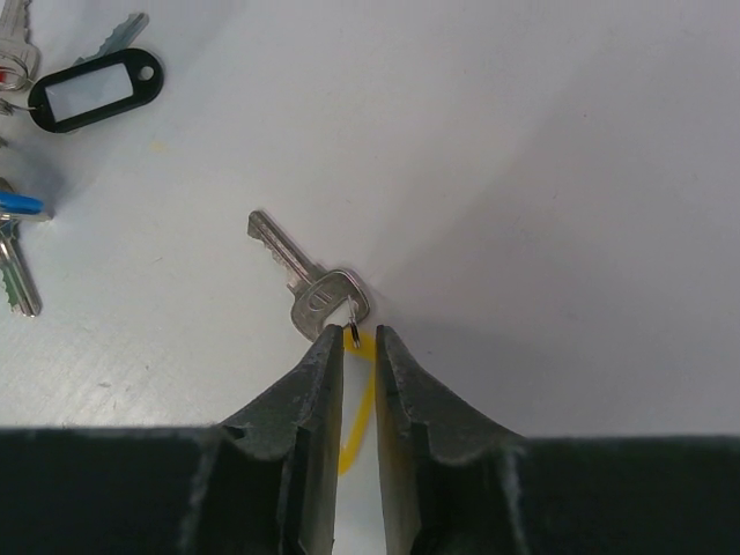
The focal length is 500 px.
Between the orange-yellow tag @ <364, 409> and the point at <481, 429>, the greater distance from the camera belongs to the orange-yellow tag @ <364, 409>.
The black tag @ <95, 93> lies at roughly 17.7 cm from the camera.
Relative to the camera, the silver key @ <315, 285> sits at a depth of 16.4 cm.
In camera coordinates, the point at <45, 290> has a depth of 16.8 cm.
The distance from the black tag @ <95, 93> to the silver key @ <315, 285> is 10.7 cm.
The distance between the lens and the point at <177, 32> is 18.1 cm.
